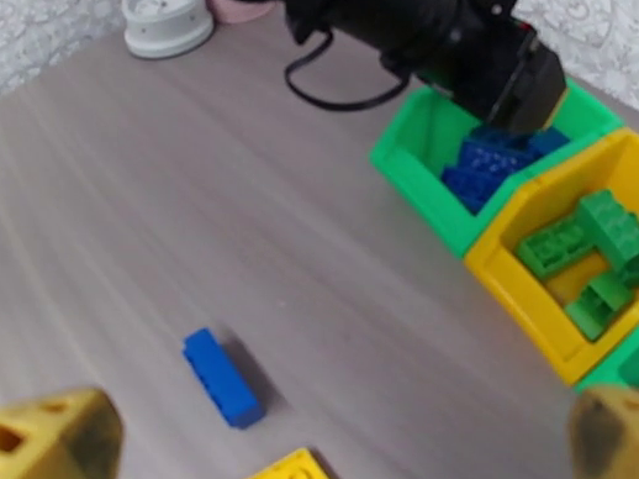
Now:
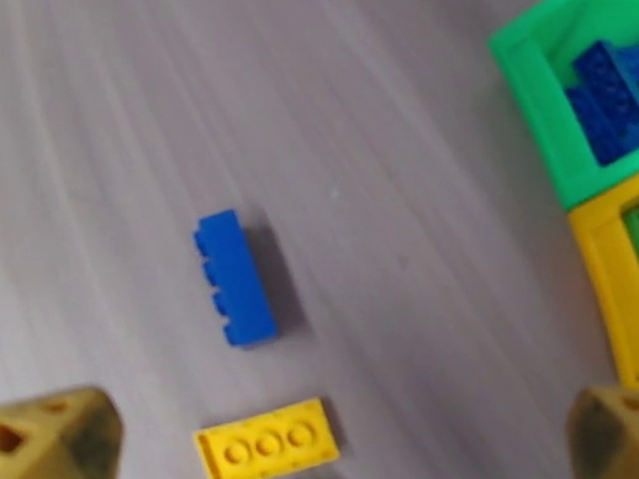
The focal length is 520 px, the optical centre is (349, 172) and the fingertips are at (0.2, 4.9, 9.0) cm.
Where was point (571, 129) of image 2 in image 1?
[445, 198]
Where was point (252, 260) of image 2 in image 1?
[231, 363]
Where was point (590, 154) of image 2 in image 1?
[465, 211]
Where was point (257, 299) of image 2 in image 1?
[241, 390]
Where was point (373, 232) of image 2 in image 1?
[317, 324]
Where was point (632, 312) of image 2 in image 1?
[540, 313]
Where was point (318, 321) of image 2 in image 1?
[293, 397]
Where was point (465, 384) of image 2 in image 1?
[424, 413]
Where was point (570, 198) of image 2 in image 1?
[460, 248]
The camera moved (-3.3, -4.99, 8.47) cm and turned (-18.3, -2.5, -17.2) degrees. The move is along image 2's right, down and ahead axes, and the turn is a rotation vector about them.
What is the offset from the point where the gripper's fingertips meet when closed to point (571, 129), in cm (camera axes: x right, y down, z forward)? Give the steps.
Match in image 1: (445, 198)
Lens distortion: too large to triangulate
Estimated depth ≈ 27.6 cm
Right of the camera ≈ 12.8 cm
Down from the camera ≈ -2.5 cm
From the fingertips = (right, down, depth) − fingertips = (12.8, -2.5, 27.6) − (0.2, 4.9, 9.0) = (12.6, -7.4, 18.6) cm
Is that point where the fingertips would close? no
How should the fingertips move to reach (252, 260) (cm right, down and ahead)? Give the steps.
Match in image 1: (231, 363)
Lens distortion: too large to triangulate
Estimated depth ≈ 26.5 cm
Right of the camera ≈ -5.1 cm
Down from the camera ≈ 4.6 cm
From the fingertips = (right, down, depth) − fingertips = (-5.1, 4.6, 26.5) − (0.2, 4.9, 9.0) = (-5.3, -0.3, 17.5) cm
Is that point where the fingertips would close? no
